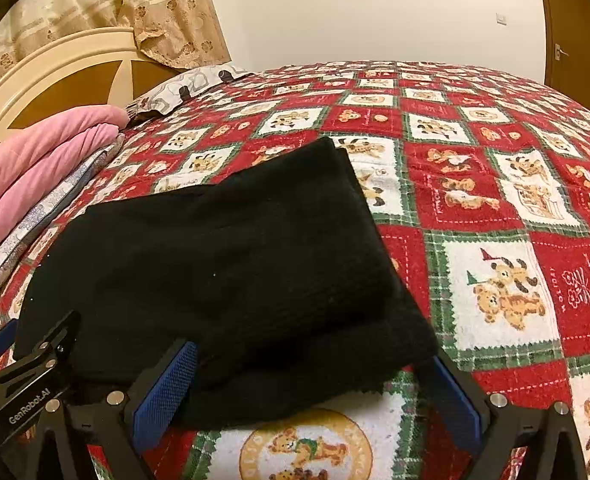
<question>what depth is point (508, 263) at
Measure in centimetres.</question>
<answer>About 12.0 cm from the camera.</answer>
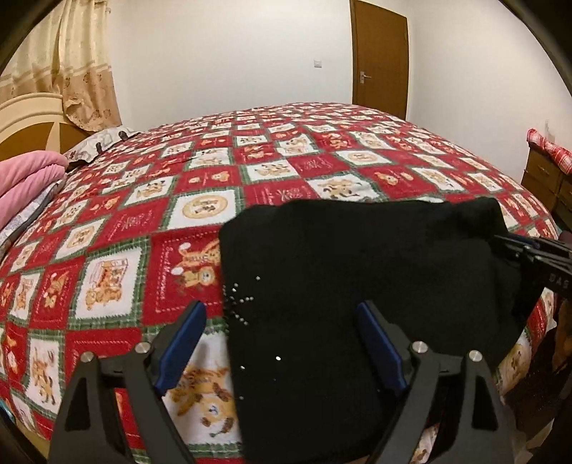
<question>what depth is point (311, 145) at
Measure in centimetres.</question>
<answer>About 42.6 cm from the camera.</answer>
